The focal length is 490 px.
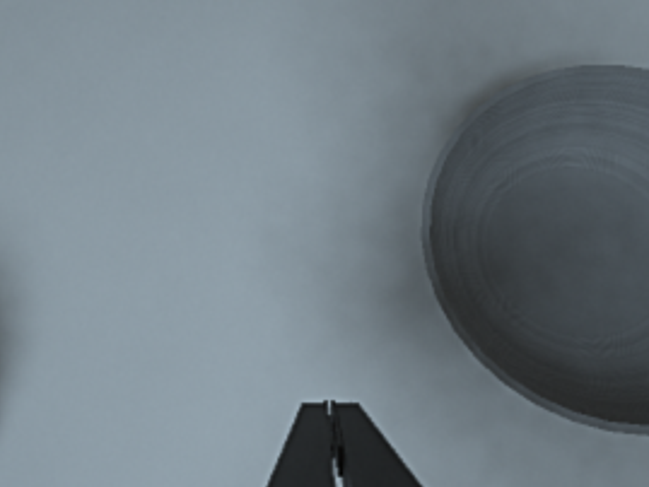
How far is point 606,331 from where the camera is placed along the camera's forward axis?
0.202 meters

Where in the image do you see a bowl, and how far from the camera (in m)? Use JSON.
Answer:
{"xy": [628, 249], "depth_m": 0.207}

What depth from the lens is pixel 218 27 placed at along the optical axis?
0.805 feet

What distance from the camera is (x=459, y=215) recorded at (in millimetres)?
204

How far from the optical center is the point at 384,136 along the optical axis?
228mm

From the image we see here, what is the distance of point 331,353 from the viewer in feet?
0.692

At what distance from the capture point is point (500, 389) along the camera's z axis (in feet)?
0.669

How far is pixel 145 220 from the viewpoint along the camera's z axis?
22.8 cm

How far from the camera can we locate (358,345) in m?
0.211
